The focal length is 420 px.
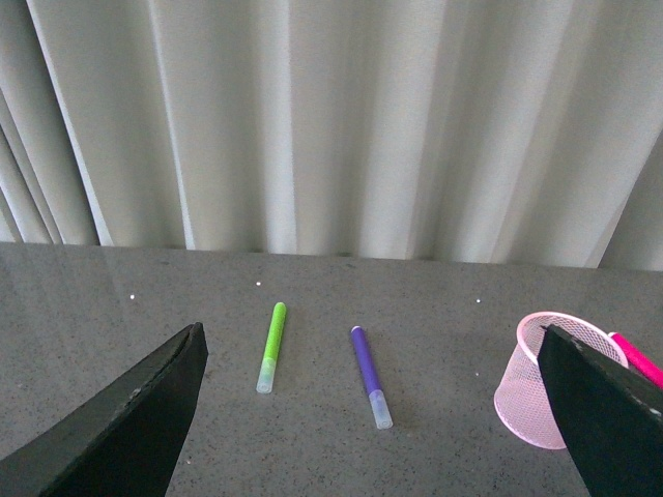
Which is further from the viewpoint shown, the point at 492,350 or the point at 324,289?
the point at 324,289

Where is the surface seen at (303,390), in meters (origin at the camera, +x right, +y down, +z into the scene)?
(-0.029, 0.142, 0.431)

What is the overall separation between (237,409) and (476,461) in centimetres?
23.0

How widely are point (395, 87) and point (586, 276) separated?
0.426 m

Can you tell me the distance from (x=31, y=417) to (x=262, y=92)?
440 mm

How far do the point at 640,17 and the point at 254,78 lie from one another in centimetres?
47.0

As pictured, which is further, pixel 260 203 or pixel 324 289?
pixel 260 203

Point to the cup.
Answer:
[539,382]

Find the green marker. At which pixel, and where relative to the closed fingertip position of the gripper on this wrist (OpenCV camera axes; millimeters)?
(271,347), offset (-76, 84, 369)

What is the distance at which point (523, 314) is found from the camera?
557 mm

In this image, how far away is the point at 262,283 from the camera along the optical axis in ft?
1.947

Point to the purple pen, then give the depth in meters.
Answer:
[370,376], 0.439 meters

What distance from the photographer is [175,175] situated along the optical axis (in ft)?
1.975

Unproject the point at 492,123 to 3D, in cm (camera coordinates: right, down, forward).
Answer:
(21.8, -17.6, 55.2)

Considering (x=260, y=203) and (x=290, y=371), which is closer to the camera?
(x=290, y=371)

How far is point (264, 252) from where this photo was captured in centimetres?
68.7

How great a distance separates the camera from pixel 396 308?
21.91 inches

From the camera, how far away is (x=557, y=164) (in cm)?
60.1

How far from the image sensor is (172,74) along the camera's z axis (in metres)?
0.503

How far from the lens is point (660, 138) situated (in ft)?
1.809
